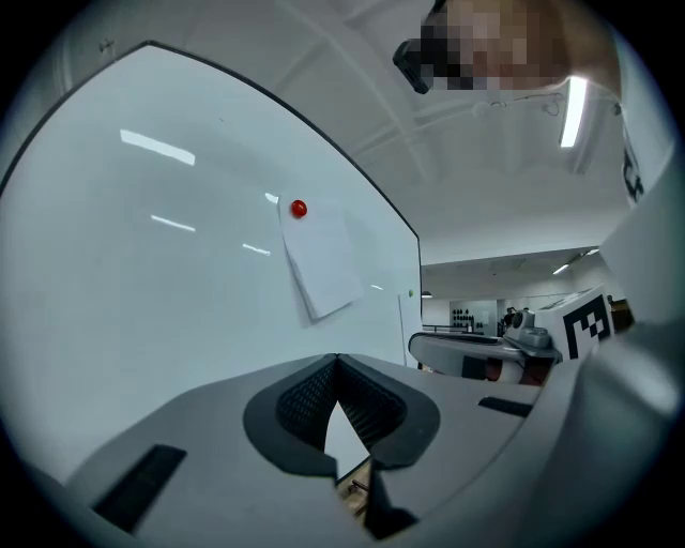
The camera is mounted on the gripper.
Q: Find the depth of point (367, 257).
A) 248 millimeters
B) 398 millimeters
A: B) 398 millimeters
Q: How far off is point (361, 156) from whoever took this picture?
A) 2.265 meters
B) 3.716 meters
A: A) 2.265 meters
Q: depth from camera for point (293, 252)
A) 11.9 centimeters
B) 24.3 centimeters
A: B) 24.3 centimeters
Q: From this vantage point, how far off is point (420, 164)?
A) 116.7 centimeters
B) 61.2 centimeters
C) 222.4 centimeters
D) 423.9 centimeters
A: C) 222.4 centimeters
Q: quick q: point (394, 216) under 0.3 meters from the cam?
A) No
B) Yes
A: A) No
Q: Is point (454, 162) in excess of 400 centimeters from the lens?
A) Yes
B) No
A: B) No
